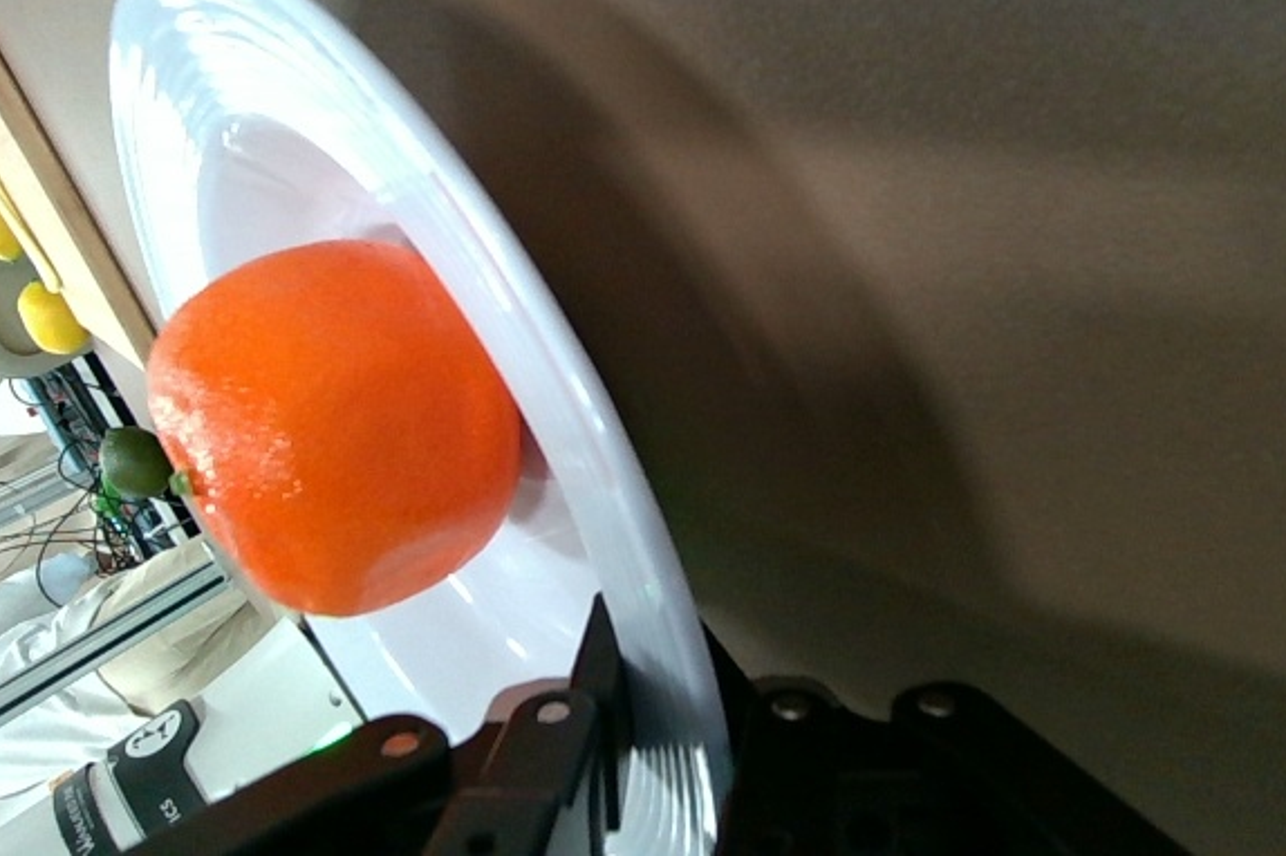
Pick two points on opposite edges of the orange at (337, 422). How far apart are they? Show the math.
Real size ~ 6.4 cm
Endpoints: (254, 261), (422, 586)
Apparent size = sqrt((422 - 254)**2 + (586 - 261)**2) = 366 px
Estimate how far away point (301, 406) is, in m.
0.132
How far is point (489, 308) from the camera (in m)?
0.109
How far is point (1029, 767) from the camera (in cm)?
9.9
